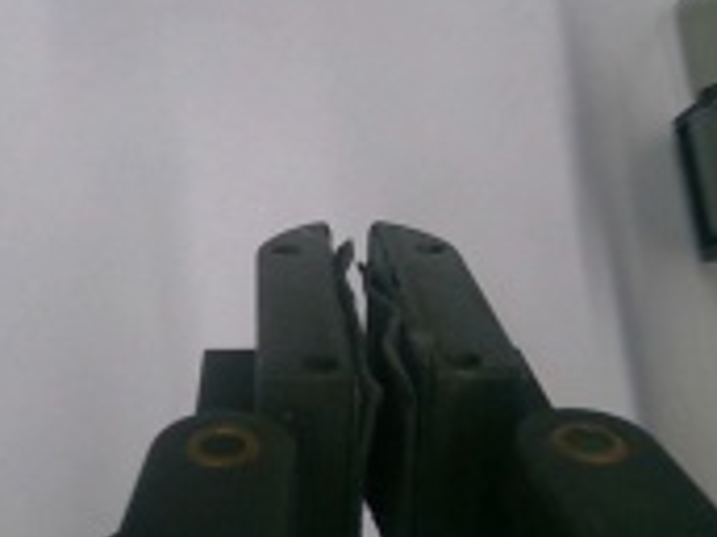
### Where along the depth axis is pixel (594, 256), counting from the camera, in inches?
About 6.8 inches.

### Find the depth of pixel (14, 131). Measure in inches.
I'd say 6.6 inches.

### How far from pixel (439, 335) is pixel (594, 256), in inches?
They're about 3.9 inches apart.

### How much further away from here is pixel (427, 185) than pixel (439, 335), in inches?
Roughly 3.6 inches.

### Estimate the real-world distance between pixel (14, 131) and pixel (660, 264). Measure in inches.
Just about 4.9 inches.

